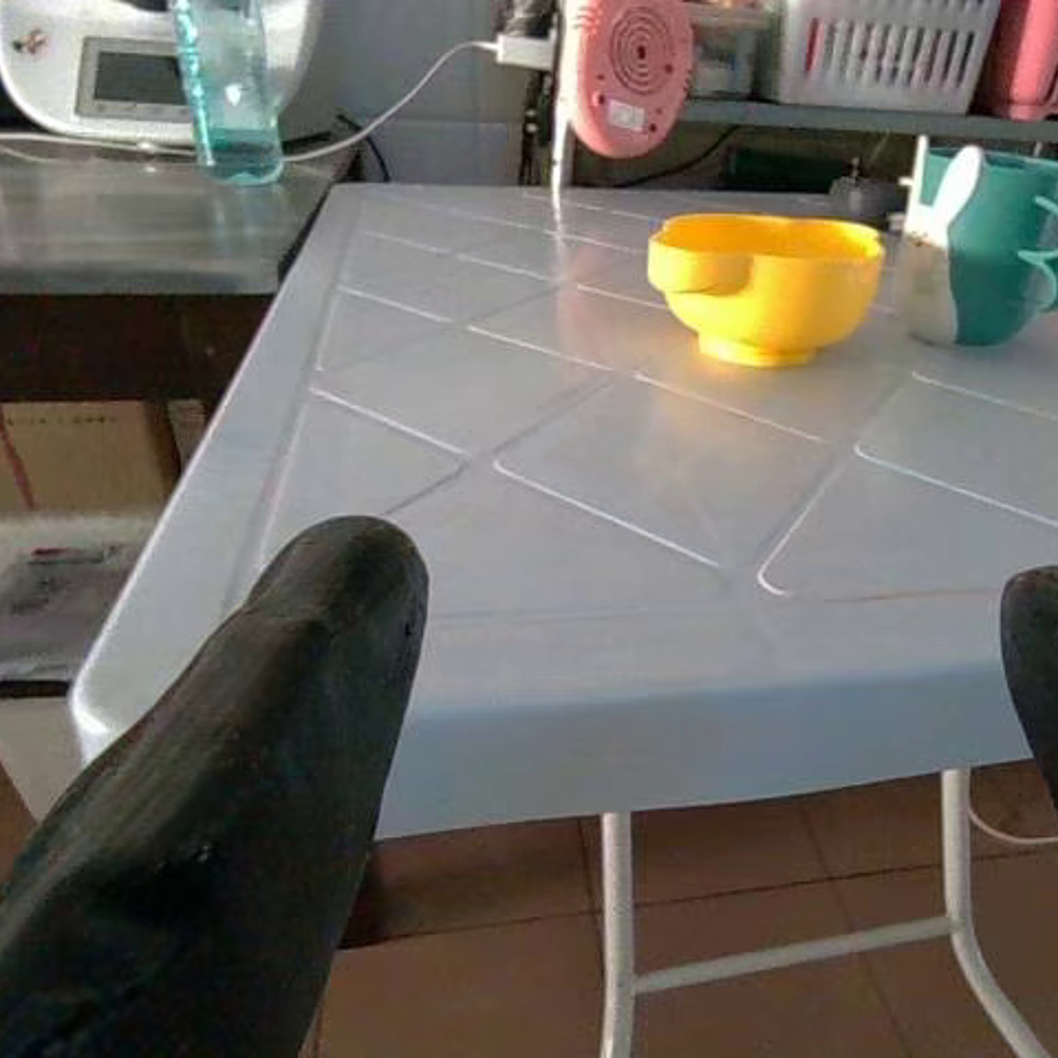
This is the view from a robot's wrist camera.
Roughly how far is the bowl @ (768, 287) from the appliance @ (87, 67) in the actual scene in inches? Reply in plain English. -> Around 30.9in.
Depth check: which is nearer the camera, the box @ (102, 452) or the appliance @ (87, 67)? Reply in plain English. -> The appliance, by the look of it.
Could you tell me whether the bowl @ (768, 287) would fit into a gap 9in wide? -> Yep.
